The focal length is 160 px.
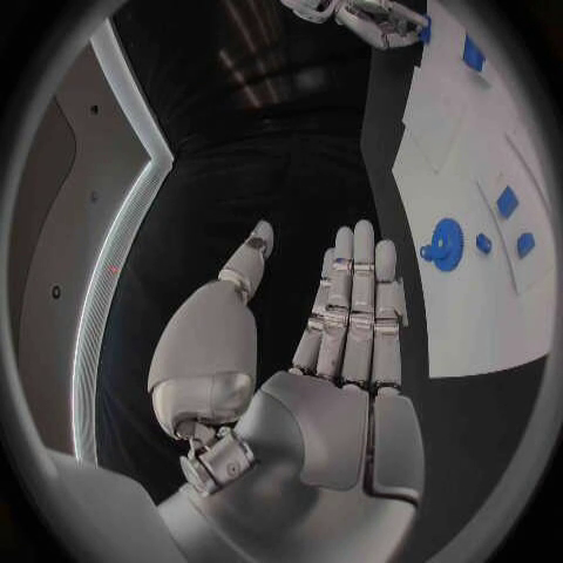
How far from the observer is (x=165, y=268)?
0.823 meters

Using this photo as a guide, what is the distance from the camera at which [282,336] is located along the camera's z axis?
24.34 inches

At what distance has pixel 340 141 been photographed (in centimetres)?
89.5

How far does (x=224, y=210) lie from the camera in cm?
86.5

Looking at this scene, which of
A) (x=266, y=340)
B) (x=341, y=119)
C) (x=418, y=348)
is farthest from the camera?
(x=341, y=119)

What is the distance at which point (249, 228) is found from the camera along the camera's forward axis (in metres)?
0.789

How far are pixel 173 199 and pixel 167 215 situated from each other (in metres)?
0.123

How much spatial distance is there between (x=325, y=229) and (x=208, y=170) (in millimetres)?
976

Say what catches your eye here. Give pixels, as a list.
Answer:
- gear [443,251]

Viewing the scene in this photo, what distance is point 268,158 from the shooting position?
3.093 feet

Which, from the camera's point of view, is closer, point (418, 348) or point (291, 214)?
point (418, 348)

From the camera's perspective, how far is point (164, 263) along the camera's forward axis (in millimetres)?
838

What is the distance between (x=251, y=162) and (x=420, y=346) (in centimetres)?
115.6

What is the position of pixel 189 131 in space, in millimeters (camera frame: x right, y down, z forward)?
(-858, -1086, 1046)

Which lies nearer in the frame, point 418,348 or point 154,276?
point 418,348

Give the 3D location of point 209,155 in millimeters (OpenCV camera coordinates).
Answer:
(-639, -864, 1112)

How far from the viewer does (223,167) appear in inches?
39.79

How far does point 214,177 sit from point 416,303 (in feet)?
4.071
